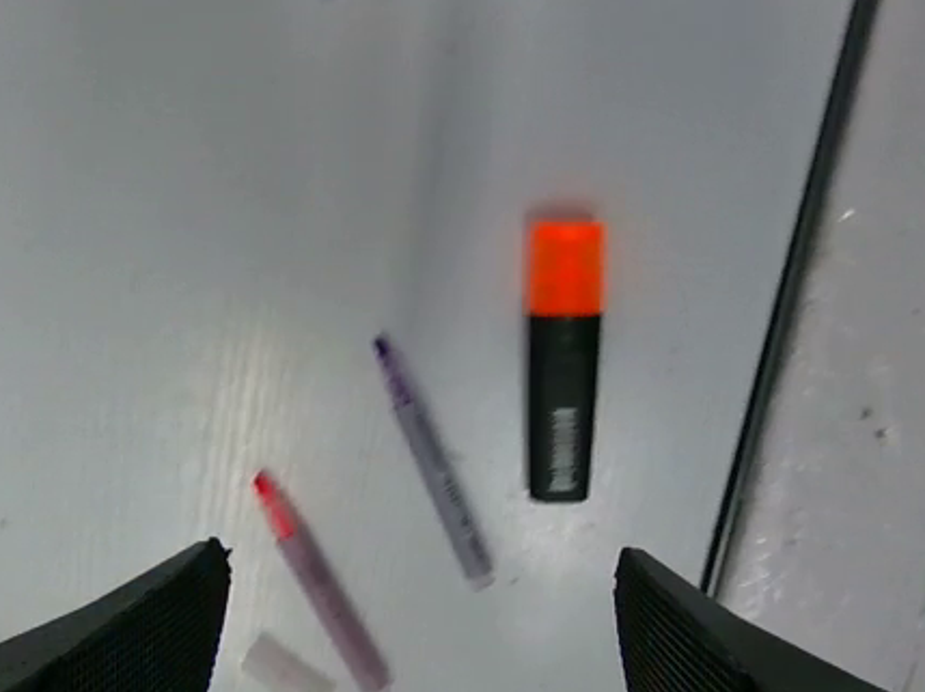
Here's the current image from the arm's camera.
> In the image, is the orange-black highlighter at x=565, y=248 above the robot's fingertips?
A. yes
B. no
A
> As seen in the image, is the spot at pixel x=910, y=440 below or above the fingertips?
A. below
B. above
B
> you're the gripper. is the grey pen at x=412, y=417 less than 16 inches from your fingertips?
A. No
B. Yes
B
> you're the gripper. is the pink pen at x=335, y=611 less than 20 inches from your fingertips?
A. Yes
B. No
A
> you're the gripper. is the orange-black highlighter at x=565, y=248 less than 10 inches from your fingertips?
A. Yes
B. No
A
